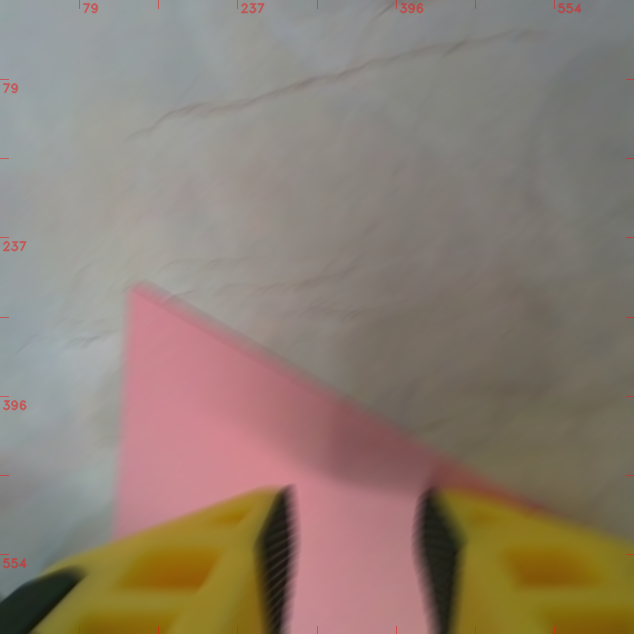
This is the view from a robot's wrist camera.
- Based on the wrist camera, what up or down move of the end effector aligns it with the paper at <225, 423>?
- Should be 0.4 cm up.
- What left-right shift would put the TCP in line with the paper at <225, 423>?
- Just about 2.8 cm to the left.
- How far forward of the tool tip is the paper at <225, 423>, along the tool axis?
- Around 2.1 cm forward.
